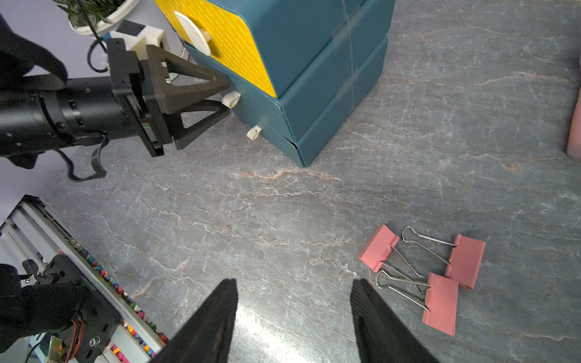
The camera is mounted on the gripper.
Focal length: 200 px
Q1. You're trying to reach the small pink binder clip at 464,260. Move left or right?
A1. For the small pink binder clip at 464,260, it's right.

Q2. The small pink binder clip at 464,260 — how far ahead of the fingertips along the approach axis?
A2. Approximately 10.6 cm.

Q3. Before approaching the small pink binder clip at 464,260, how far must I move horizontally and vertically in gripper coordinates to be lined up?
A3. To line the gripper up with the small pink binder clip at 464,260 in its own frame, it should move 19.5 cm right and 9.5 cm down.

